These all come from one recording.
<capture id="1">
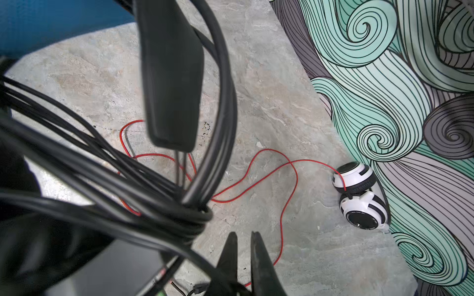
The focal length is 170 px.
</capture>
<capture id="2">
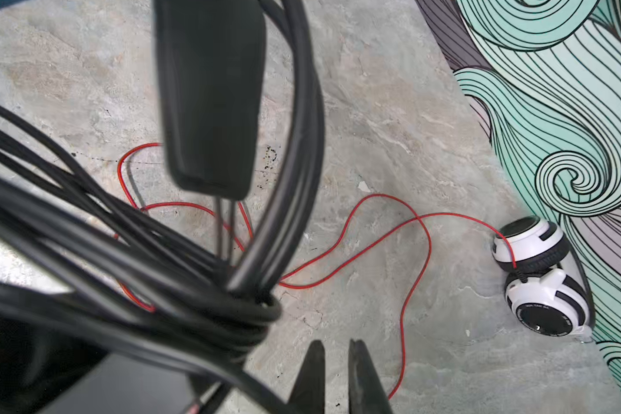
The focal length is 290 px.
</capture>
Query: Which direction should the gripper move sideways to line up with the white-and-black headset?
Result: right
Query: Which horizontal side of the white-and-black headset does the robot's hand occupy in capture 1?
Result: left
